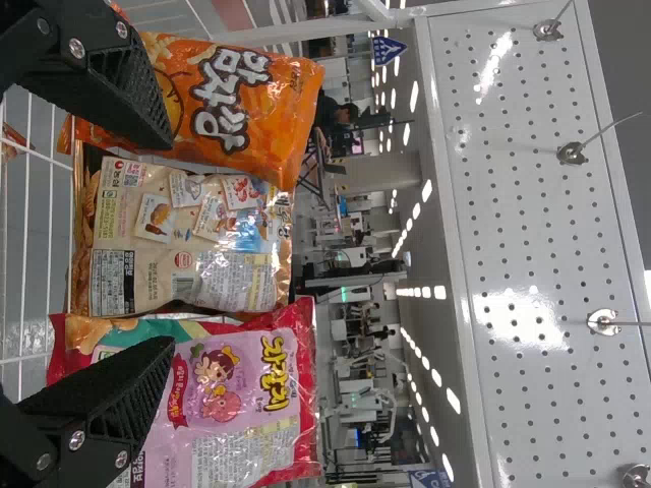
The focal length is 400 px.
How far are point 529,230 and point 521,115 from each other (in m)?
0.124

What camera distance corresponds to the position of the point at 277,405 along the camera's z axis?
369 millimetres

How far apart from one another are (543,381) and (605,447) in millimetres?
79

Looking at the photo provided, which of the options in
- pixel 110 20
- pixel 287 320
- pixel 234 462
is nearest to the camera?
pixel 110 20

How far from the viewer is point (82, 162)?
1.183 ft

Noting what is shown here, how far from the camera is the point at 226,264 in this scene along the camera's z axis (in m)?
0.374

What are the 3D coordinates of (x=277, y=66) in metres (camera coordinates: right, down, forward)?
(-0.054, -0.179, 0.408)

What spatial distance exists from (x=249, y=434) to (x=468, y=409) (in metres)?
0.210

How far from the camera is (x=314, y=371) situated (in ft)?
1.344

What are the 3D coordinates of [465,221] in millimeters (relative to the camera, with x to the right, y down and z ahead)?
(141, -22, 419)

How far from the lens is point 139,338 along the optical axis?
347 millimetres

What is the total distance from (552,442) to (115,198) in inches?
18.30

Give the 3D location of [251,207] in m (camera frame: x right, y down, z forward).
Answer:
(-0.076, -0.033, 0.388)

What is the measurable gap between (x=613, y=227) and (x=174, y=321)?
17.52 inches

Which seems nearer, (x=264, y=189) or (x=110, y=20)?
(x=110, y=20)

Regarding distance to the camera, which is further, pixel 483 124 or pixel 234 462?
pixel 483 124

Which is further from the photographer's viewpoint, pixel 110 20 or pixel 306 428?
pixel 306 428

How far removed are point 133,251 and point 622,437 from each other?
482 millimetres

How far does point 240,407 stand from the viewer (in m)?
0.350

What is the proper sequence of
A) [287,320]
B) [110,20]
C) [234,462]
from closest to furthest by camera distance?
[110,20], [234,462], [287,320]

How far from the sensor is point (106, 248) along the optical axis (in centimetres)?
34.3

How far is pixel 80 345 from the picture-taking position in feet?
1.025

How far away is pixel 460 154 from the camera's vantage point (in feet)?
1.400
